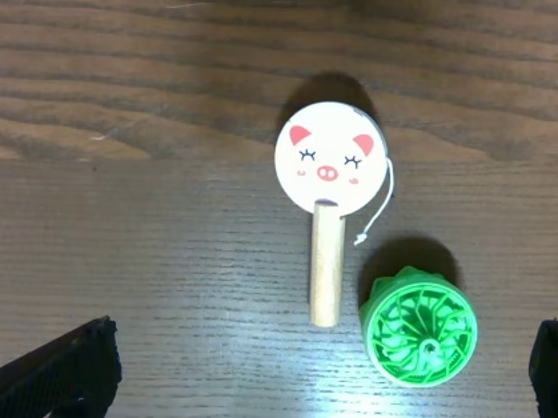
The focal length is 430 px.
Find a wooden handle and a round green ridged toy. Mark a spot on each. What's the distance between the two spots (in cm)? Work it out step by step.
Wooden handle: pixel (329, 222), depth ≈ 19.1 cm
Round green ridged toy: pixel (417, 316), depth ≈ 19.0 cm
Offset across the image ≈ 5.6 cm
Depth offset = 19.1 - 19.0 = 0.1 cm
Straight-line distance = √(offset across the image² + depth offset²) = √(5.6² + 0.1²) = 5.6 cm
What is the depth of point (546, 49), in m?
0.201
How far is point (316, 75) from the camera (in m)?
0.201
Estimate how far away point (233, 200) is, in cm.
20.8
